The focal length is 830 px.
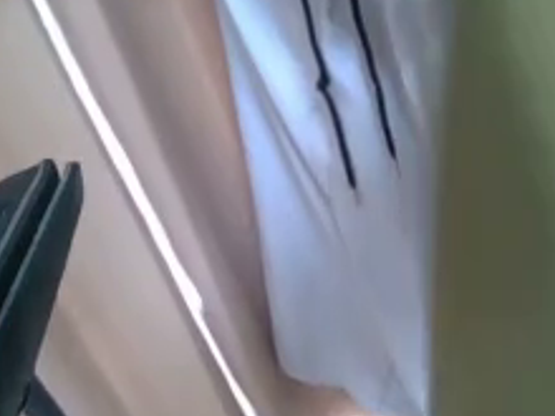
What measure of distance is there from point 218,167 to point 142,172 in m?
0.073

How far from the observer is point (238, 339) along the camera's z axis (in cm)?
92.2

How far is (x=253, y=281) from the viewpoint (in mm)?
888

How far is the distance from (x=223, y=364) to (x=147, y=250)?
0.199m

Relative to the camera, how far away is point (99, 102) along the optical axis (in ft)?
2.292

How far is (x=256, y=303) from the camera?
35.80 inches

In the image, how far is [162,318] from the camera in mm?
849

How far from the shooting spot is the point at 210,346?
902mm

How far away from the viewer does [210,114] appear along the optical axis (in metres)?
0.750

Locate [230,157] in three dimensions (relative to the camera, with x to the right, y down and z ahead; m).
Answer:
(-0.044, -0.048, 0.786)

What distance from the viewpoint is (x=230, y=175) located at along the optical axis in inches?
31.33

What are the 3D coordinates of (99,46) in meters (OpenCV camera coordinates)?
(-0.143, -0.131, 0.671)

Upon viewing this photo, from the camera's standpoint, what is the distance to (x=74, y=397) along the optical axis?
863mm

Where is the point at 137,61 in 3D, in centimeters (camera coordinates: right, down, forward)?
(-11.7, -12.4, 69.7)
